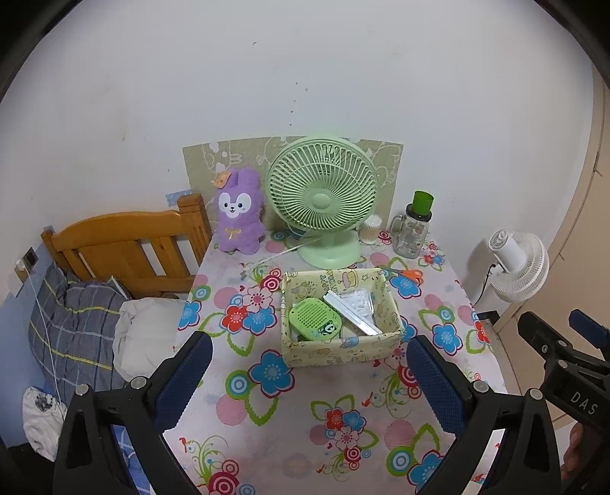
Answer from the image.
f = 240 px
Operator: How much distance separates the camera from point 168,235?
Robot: Approximately 654 mm.
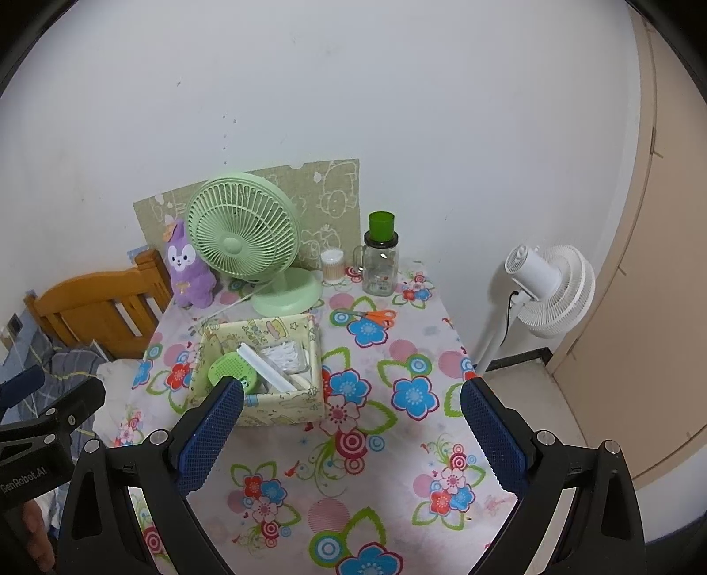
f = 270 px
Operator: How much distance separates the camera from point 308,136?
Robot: Approximately 503 mm.
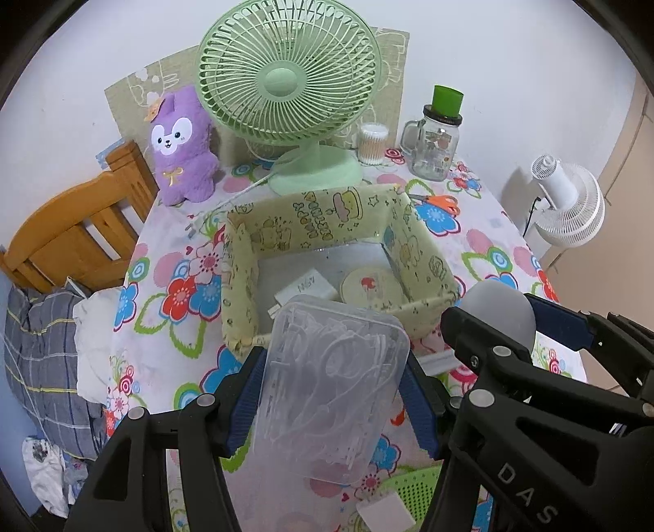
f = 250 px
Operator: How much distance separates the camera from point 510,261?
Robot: Approximately 331 mm.
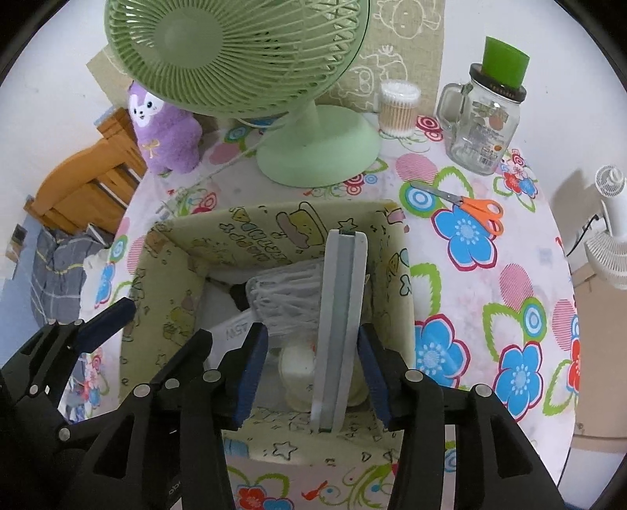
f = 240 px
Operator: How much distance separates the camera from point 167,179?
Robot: Approximately 348 mm.
